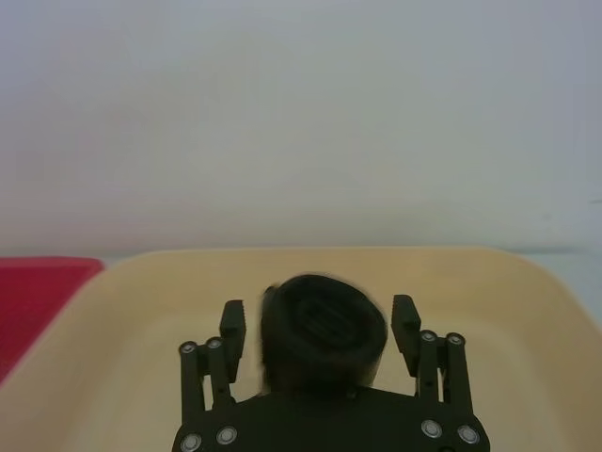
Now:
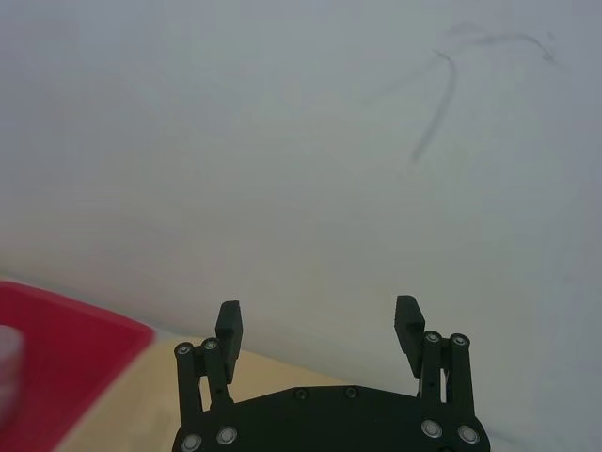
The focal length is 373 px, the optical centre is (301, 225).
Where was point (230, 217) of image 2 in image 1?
[142, 103]
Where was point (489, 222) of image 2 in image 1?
out of view
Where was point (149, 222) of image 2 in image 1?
[60, 146]
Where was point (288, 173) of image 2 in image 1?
[180, 14]
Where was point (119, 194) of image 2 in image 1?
[9, 124]
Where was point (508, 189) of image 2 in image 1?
out of view
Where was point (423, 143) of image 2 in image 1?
out of view
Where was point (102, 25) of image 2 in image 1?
out of view
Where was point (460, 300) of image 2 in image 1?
[460, 106]
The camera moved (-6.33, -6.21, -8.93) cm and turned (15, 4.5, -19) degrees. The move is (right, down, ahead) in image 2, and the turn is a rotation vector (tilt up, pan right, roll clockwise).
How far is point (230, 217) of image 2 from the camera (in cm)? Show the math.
Same point in image 1: (142, 103)
Lens distortion: small
With the camera's turn undone = (142, 103) rotated by (-15, -4.5, 19) degrees = (150, 153)
Disparity in x = 150 - 230 = -80 px
Pixels from centre = 150 - 301 = -151 px
Depth = (focal length * move right - pixels from centre * move ahead) / disparity = (373 * (-6.33) - (-151) * (-8.93)) / (-80) = (-2361.09 - 1348.43) / (-80) = -3709.52 / (-80) = 46.4 cm
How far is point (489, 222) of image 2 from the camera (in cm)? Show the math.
Same point in image 1: out of view, so can't triangulate
Depth by eye ≈ 42.8 cm
